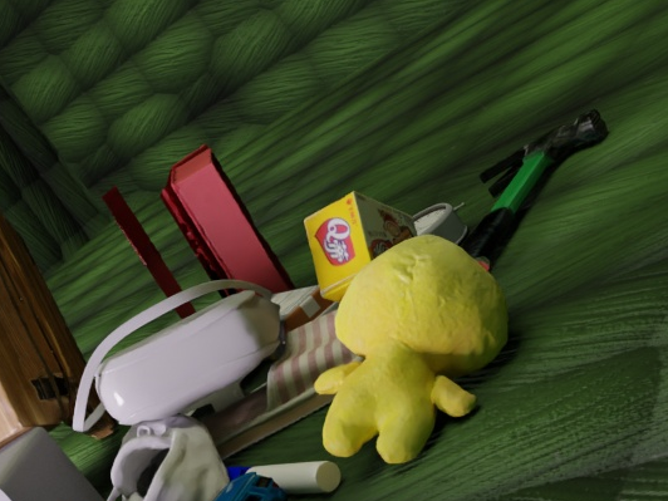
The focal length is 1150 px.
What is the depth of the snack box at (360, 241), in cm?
108.0
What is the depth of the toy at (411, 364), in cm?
85.5
